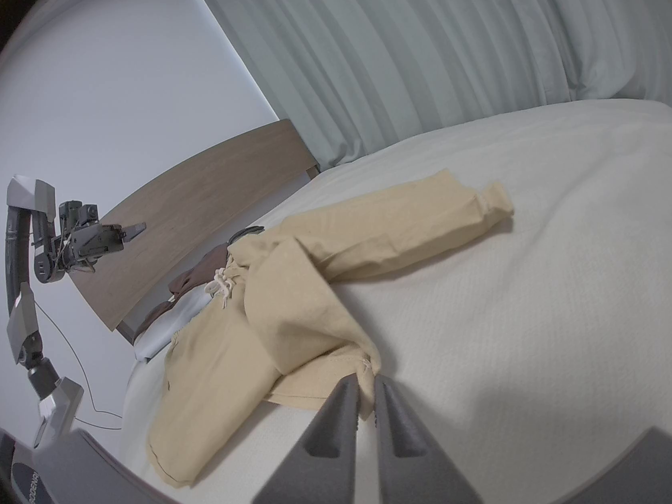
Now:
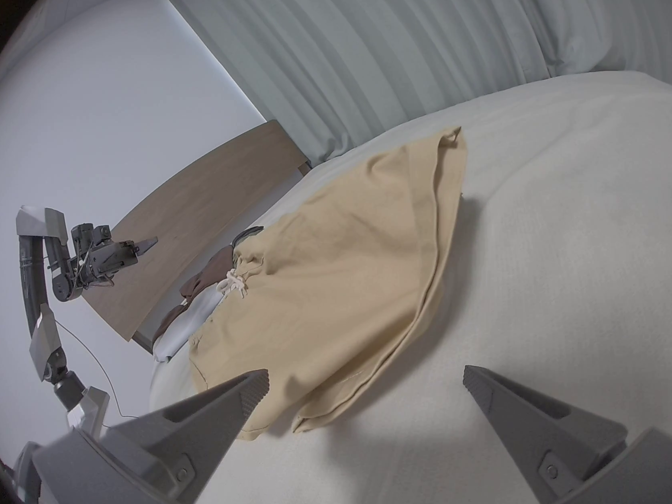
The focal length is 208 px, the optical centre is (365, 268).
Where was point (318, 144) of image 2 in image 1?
[330, 148]
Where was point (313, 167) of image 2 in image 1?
[321, 171]
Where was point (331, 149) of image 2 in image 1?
[342, 154]
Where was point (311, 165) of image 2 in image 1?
[320, 169]
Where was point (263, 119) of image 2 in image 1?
[276, 117]
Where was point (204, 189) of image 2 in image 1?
[207, 182]
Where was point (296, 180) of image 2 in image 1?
[303, 183]
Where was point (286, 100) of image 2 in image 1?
[301, 100]
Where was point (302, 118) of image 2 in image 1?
[315, 120]
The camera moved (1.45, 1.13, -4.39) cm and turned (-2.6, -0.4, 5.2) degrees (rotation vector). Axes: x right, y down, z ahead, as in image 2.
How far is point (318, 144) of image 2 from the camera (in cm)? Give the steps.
Same point in image 1: (330, 148)
Lens distortion: too large to triangulate
Estimated depth ≈ 121.0 cm
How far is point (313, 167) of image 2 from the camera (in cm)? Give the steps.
Same point in image 1: (321, 171)
Lens distortion: too large to triangulate
Estimated depth ≈ 134.7 cm
